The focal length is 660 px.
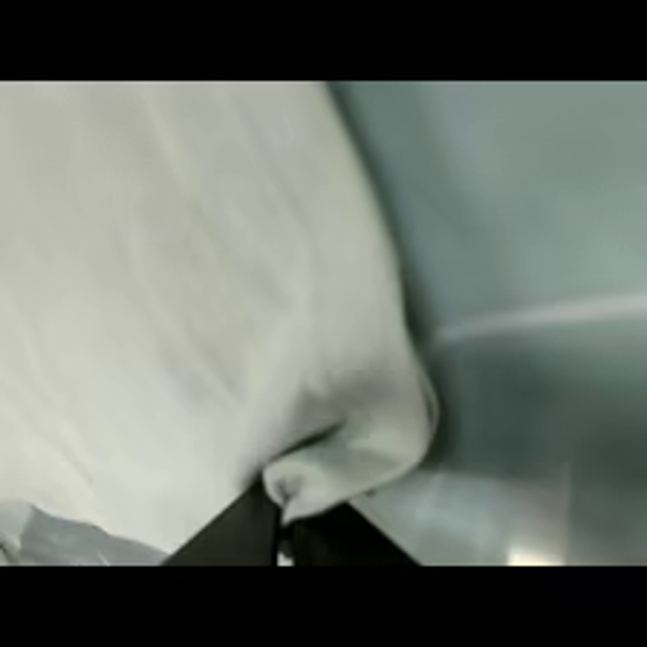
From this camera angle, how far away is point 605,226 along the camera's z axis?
0.103 metres

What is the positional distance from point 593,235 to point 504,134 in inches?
0.84

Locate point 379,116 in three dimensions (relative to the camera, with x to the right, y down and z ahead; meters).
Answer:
(0.017, -0.041, 0.112)

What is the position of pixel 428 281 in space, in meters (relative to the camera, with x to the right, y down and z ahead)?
(0.029, -0.015, 0.129)

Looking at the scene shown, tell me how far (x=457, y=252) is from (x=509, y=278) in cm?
1.0

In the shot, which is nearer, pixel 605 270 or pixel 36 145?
pixel 605 270

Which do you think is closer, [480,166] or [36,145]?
[480,166]

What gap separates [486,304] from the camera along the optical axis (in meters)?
0.125

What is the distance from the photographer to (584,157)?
0.320 feet

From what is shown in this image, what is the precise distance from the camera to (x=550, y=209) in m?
0.106

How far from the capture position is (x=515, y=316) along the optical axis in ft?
0.404

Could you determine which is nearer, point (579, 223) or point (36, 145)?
point (579, 223)

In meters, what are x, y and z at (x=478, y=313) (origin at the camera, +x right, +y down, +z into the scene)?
(0.038, -0.009, 0.127)

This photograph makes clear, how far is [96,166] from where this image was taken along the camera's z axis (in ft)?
0.520

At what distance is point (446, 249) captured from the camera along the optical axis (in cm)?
12.3

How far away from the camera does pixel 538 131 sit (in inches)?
3.90

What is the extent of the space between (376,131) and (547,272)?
1.50 inches

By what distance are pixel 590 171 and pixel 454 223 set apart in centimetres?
2.5

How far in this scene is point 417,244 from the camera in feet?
0.412
